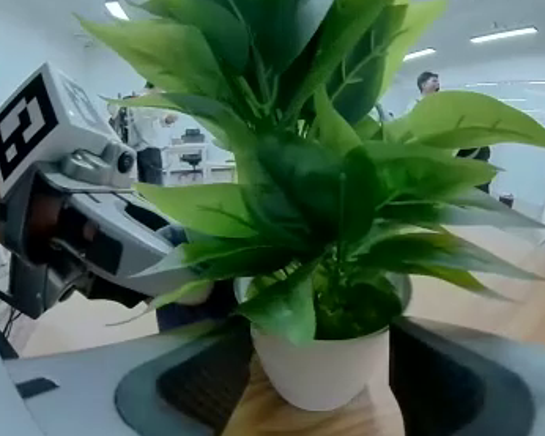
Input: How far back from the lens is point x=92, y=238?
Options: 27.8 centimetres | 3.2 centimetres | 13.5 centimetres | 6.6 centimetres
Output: 13.5 centimetres
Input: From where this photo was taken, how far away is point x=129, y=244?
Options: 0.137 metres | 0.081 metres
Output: 0.137 metres
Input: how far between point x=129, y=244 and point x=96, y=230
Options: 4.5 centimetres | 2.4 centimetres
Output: 2.4 centimetres
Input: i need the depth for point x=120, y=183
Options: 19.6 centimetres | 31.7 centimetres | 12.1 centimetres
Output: 19.6 centimetres
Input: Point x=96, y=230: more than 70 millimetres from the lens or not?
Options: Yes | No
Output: Yes
